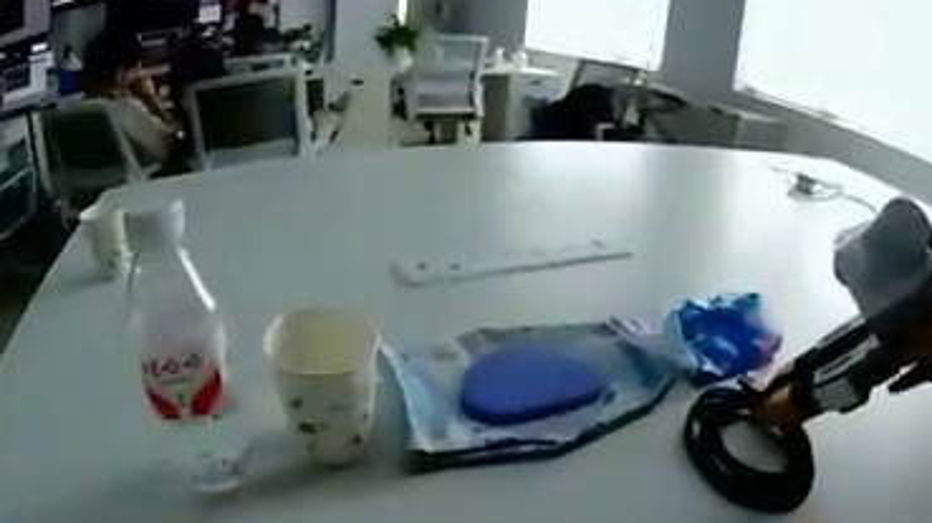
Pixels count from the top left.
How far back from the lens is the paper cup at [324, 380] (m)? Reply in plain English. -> Along the camera's viewing axis, the paper cup at [324, 380] is 0.273 m out.
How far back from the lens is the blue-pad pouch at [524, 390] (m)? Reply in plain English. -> Along the camera's viewing axis, the blue-pad pouch at [524, 390] is 0.382 m out.
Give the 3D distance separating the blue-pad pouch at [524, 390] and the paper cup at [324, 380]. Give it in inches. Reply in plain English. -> Measured point to point, the blue-pad pouch at [524, 390] and the paper cup at [324, 380] are 6.2 in apart.
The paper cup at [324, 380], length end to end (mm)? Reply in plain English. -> End to end, the paper cup at [324, 380] spans about 97 mm.
